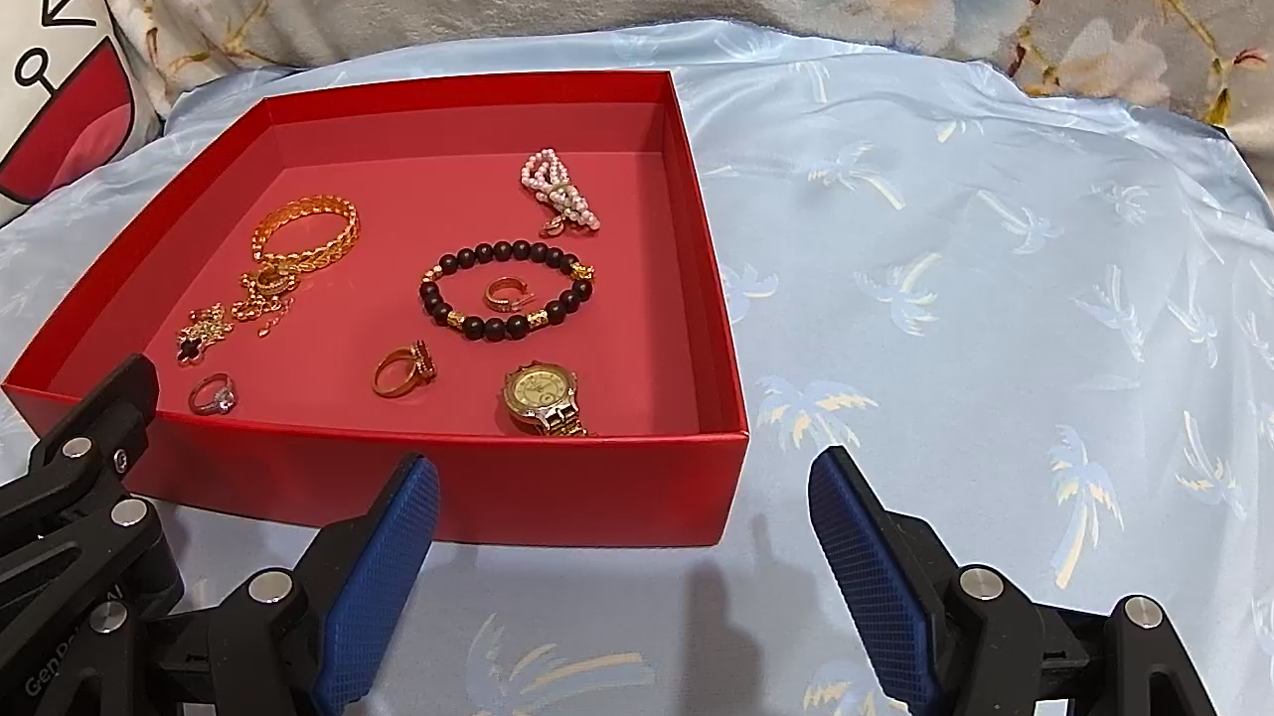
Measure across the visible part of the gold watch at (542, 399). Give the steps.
True size ≈ 2.2 cm
Endpoints: (503, 399), (574, 399)
Size in the image = 574 − 503 = 71 px
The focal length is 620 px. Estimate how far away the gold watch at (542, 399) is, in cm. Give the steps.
Depth = focal length × true size ÷ size in the image = 620 × 2.2 ÷ 71 = 19.2 cm
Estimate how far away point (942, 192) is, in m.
0.290
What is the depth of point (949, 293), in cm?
23.8
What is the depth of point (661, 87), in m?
0.316
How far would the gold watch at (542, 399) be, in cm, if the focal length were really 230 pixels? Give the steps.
Depth = focal length × true size ÷ size in the image = 230 × 2.2 ÷ 71 = 7.1 cm
